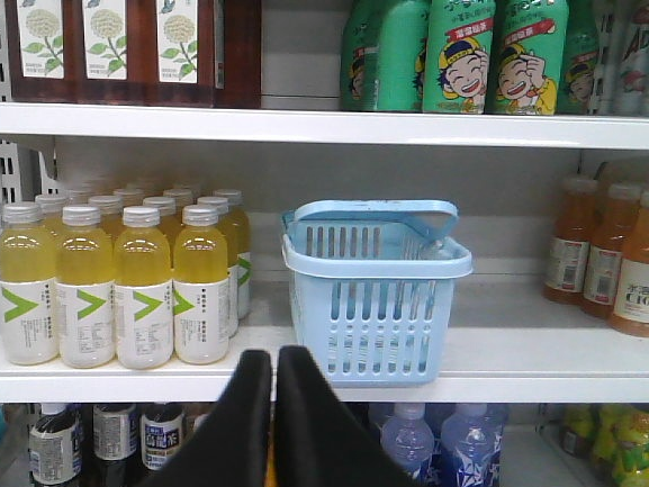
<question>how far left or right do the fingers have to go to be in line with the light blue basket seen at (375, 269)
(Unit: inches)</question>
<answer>My estimate is 4.2 in right.</answer>
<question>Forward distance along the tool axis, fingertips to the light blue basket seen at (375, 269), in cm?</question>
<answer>Around 40.2 cm forward.</answer>
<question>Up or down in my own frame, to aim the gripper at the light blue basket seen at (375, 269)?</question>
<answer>You'd move down.</answer>
